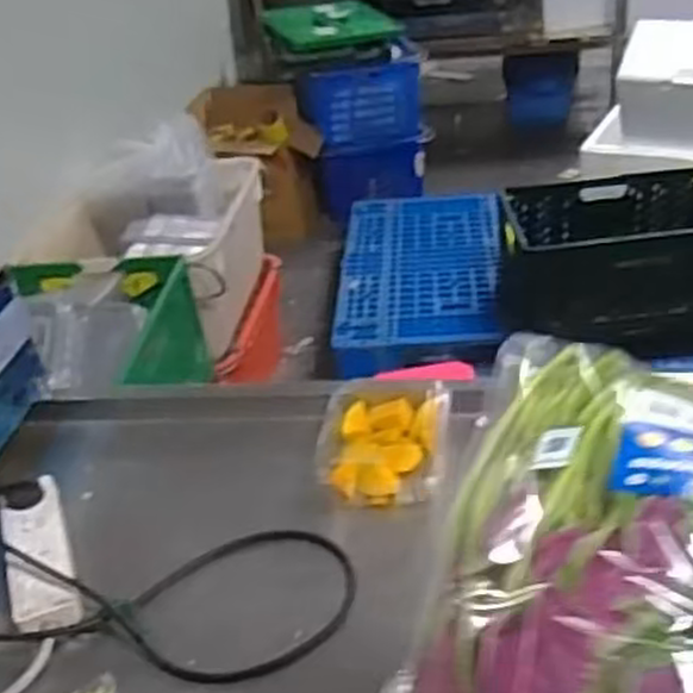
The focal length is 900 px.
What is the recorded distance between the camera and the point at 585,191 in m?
2.465

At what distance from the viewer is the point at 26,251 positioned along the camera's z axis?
2052 mm

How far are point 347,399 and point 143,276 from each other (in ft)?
3.593

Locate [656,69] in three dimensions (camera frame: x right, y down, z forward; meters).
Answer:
(0.821, -0.722, 2.351)

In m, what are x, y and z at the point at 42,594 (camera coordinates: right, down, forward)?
(-0.274, 0.230, 0.846)

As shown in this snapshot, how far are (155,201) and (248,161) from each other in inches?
9.98

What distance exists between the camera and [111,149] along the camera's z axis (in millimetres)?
2276

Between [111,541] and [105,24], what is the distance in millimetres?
1644

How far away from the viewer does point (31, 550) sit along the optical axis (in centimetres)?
89.1

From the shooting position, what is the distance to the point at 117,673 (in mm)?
782

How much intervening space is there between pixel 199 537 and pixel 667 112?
6.337ft

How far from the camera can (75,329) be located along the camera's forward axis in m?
1.705

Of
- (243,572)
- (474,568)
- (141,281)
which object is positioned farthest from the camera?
(141,281)

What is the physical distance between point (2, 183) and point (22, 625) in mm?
1353

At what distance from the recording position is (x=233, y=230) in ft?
7.202

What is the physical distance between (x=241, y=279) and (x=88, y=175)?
0.419 metres

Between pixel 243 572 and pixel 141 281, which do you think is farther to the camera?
pixel 141 281

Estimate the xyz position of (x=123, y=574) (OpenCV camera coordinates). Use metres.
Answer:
(-0.233, 0.245, 0.975)

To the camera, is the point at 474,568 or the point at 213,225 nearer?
the point at 474,568

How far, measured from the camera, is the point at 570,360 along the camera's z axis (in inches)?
21.37

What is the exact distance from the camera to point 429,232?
2931mm

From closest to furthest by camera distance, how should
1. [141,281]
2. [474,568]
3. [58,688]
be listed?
[474,568] < [58,688] < [141,281]
